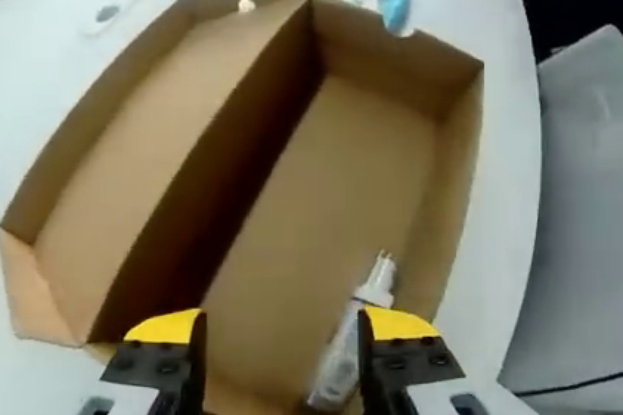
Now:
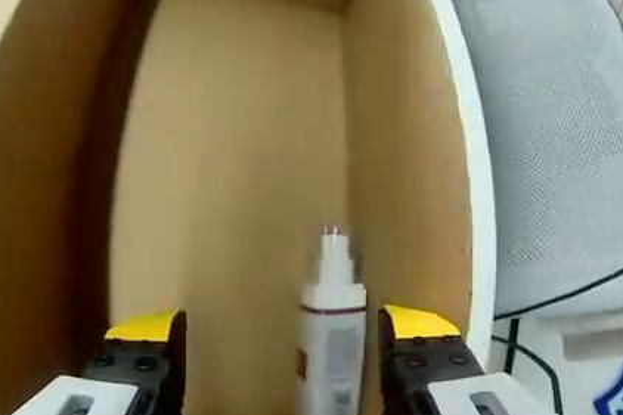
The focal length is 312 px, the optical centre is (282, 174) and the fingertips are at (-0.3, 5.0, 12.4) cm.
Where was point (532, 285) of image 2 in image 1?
[539, 374]
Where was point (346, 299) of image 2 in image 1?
[379, 300]
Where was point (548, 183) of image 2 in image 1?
[580, 288]
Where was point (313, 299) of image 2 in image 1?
[359, 292]
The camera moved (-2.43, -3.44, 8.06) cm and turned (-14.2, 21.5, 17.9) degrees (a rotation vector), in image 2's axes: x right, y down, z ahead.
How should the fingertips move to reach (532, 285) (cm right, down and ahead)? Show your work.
Same point in image 1: (539, 374)
Lens distortion: too large to triangulate
Depth ≈ 17.3 cm
Right of the camera ≈ 19.4 cm
Down from the camera ≈ 8.7 cm
From the fingertips = (right, down, depth) − fingertips = (19.4, 8.7, 17.3) − (-0.3, 5.0, 12.4) = (19.7, 3.7, 4.9) cm
Would the fingertips close on that exact spot? no
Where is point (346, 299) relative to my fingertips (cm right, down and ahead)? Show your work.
Same point in image 1: (379, 300)
Lens distortion: noticeable, but triangulation still works here
Corrected for the turn = (379, 300) rotated by (14.2, -21.5, -17.9) degrees = (277, 198)
Disparity in y = 198 − 299 = -101 px
Pixels from centre = 198 − 174 = 24 px
Depth = (focal length × move down − pixels from centre × move ahead) ÷ disparity = (312 × (-3.44) − 24 × 8.06) ÷ (-101) = (-1073.28 − 193.44) ÷ (-101) = -1266.72 ÷ (-101) = 12.5 cm
Right of the camera ≈ 2.7 cm
Down from the camera ≈ 5.4 cm
From the fingertips = (right, down, depth) − fingertips = (2.7, 5.4, 12.5) − (-0.3, 5.0, 12.4) = (3.0, 0.4, 0.1) cm
Would the fingertips close on that exact spot? maybe
